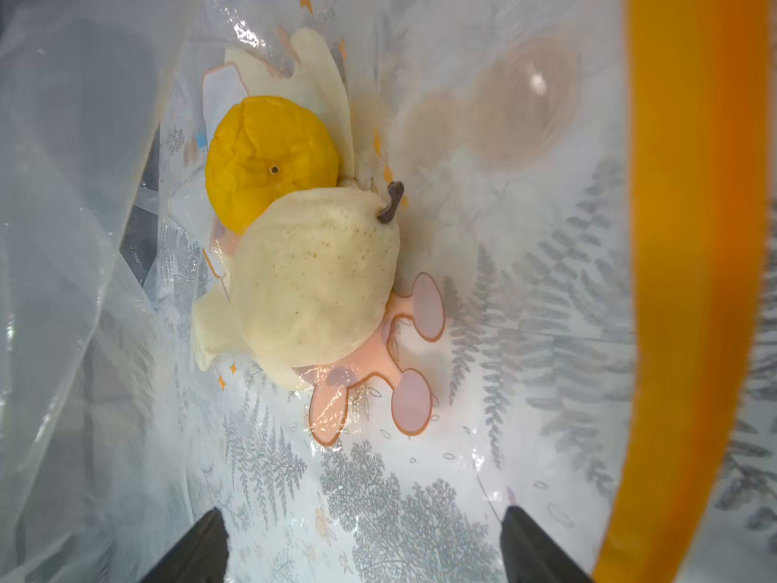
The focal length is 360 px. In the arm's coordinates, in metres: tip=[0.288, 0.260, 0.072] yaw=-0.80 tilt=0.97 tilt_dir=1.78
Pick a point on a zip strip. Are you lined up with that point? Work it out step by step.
Zip strip: pixel (695, 277)
Going straight down, the gripper lands at: (490, 469)
Gap right in the image ~ 0.056 m
Gap up in the image ~ 0.062 m
Image right, in the arm's axes = (cos(yaw), sin(yaw)) = (cos(-0.80), sin(-0.80)) = (0.697, -0.717)
Image up, in the arm's axes = (-sin(yaw), cos(yaw)) = (0.717, 0.697)
Move = gap right * image right + gap up * image up = 0.056 * (0.697, -0.717) + 0.062 * (0.717, 0.697) = (0.083, 0.003) m
Target = tip + move = (0.288, 0.260) + (0.083, 0.003) = (0.371, 0.263) m
Distance to move = sqrt(0.083**2 + 0.003**2) = 0.083 m
Lined up (within 0.02 m)? 0.083 >= 0.02, so no
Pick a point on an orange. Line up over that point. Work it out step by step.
Orange: pixel (262, 150)
Going straight down, the gripper lands at: (490, 469)
Gap right in the image ~ -0.095 m
Gap up in the image ~ 0.130 m
Image right, in the arm's axes = (cos(yaw), sin(yaw)) = (cos(-0.80), sin(-0.80)) = (0.697, -0.717)
Image up, in the arm's axes = (-sin(yaw), cos(yaw)) = (0.717, 0.697)
Move = gap right * image right + gap up * image up = -0.095 * (0.697, -0.717) + 0.130 * (0.717, 0.697) = (0.027, 0.159) m
Target = tip + move = (0.288, 0.260) + (0.027, 0.159) = (0.315, 0.419) m
Distance to move = sqrt(0.027**2 + 0.159**2) = 0.161 m
Lined up already (within 0.02 m)? 0.161 >= 0.02, so no
